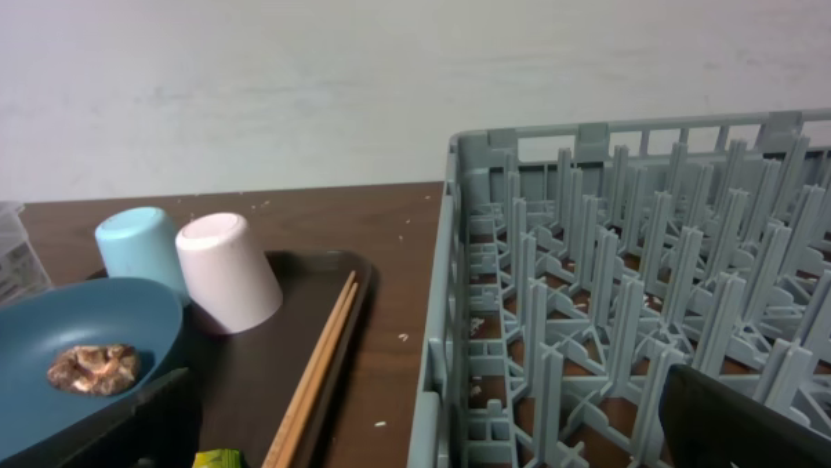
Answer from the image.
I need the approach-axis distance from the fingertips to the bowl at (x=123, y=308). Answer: 0.238 m.
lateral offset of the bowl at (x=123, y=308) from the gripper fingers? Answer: 0.258 m to the left.
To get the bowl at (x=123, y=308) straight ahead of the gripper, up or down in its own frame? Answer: Down.
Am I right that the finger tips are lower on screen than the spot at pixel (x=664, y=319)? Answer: Yes.
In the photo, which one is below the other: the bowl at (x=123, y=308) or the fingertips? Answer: The fingertips.
